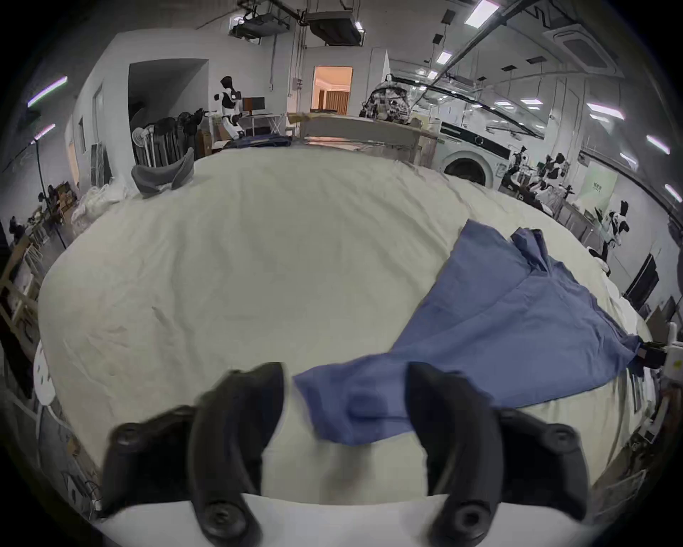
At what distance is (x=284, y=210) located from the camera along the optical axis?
0.313 m

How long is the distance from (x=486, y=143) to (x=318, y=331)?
1.619 m

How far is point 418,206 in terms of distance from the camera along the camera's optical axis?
0.402m

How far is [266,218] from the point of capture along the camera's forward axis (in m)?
0.289

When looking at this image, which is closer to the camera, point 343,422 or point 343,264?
point 343,422

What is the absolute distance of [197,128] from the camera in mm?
2663

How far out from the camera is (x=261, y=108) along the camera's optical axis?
380.6 cm

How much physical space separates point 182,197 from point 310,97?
659.4cm

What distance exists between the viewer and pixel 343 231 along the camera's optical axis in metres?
0.288

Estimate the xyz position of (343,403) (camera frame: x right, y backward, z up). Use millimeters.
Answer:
(1, -132, -97)

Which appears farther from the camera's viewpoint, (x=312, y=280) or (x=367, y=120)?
(x=367, y=120)

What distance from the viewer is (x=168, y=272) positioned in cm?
19.0

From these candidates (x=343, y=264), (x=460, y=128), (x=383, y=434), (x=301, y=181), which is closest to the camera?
(x=383, y=434)

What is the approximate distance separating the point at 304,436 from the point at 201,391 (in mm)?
88

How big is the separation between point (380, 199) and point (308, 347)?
329 mm

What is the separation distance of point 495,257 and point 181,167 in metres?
0.700

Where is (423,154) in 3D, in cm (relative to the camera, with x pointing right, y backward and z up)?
(57.5, -119.2, 84.2)

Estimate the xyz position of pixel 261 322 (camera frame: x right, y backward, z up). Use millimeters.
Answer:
(-74, -174, -45)

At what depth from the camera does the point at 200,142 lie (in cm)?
297.1

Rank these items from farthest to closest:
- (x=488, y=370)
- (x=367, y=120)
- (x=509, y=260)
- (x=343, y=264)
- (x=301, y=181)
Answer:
1. (x=367, y=120)
2. (x=301, y=181)
3. (x=509, y=260)
4. (x=343, y=264)
5. (x=488, y=370)

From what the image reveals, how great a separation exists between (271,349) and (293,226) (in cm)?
18.3

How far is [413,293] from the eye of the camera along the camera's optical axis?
0.223 meters
